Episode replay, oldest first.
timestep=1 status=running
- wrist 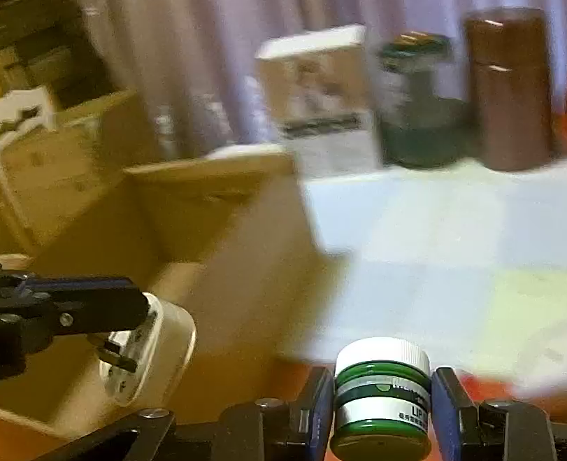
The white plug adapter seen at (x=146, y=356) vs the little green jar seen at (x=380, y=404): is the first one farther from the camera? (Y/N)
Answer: Y
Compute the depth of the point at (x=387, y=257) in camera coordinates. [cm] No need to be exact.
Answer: 52
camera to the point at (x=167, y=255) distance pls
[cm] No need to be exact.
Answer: 62
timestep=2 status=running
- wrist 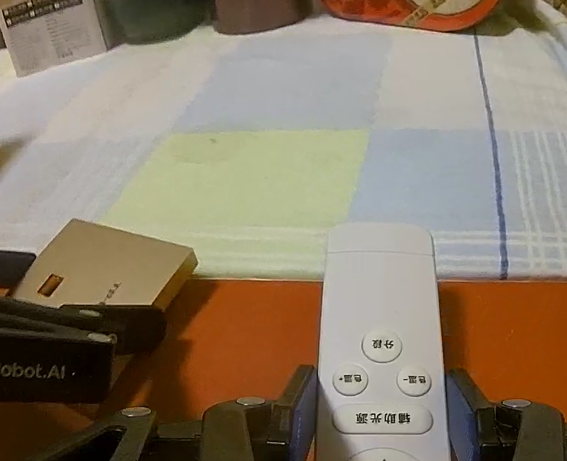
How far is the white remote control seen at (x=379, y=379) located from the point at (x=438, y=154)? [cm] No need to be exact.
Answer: 18
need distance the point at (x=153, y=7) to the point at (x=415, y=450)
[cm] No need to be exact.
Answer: 52
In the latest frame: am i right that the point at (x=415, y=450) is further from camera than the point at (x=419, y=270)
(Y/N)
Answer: N
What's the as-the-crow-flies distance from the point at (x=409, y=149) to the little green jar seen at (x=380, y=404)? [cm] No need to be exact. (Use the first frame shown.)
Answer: 57
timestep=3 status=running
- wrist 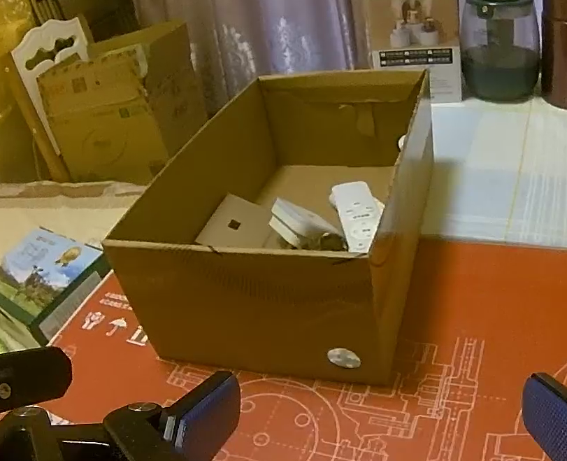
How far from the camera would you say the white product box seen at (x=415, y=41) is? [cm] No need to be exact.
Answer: 71
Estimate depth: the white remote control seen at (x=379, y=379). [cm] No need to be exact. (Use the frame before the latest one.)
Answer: 13
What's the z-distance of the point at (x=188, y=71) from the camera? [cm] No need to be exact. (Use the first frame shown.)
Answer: 184
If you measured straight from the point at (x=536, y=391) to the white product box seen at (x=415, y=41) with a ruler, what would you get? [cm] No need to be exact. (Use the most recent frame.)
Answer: 69
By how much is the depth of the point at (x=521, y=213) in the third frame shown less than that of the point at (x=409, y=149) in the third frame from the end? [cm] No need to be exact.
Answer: 14
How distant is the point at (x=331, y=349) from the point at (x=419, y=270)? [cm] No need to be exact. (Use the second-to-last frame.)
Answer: 4
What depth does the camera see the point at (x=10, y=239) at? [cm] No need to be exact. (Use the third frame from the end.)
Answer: 162
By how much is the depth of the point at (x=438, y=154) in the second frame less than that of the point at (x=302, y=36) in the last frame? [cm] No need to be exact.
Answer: 150
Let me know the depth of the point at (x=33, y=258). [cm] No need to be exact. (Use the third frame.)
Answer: 95
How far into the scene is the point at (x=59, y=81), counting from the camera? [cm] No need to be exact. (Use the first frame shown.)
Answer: 186
